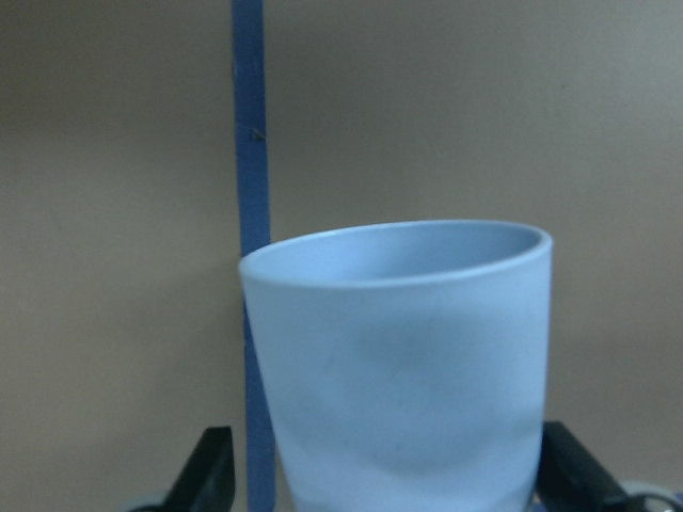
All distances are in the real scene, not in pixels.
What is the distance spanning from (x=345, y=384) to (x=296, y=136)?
9.4cm

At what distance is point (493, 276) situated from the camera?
16.0cm

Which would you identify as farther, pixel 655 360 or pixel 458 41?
pixel 655 360

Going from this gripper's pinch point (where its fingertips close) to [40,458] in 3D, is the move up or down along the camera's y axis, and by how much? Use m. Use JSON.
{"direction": "down", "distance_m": 0.020}

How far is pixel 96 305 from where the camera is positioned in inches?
7.32

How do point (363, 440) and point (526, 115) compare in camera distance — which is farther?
point (526, 115)

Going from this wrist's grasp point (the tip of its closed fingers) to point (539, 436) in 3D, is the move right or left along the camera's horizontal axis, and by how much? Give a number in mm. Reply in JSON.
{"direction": "right", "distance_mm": 44}

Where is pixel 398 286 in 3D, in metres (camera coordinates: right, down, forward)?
(0.016, 0.008, 0.144)

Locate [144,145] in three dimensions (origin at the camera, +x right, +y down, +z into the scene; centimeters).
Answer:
(-7.2, -4.1, 18.1)

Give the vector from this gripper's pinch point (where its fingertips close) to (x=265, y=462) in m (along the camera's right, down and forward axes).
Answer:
(-0.043, 0.024, 0.037)

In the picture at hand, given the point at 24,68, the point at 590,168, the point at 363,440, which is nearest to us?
the point at 363,440

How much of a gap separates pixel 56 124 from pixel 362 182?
0.113 metres

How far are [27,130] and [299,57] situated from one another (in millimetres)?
101

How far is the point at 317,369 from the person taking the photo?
14.6cm

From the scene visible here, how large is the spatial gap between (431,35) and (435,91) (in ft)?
0.067

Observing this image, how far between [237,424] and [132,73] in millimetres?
138

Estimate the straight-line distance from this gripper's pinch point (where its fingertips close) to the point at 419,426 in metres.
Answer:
0.024

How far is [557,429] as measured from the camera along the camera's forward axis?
0.451 ft

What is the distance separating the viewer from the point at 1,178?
0.178m

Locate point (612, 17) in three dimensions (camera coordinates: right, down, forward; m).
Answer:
(0.104, -0.093, 0.191)

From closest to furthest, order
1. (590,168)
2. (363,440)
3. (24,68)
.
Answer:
(363,440)
(24,68)
(590,168)

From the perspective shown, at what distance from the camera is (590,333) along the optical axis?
0.204 metres

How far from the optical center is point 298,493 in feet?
0.528

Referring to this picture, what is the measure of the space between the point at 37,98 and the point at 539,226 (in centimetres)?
19.4

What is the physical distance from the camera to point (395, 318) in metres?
0.142

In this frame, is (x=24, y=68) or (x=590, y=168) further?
(x=590, y=168)

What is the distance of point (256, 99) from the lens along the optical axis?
18.3 centimetres
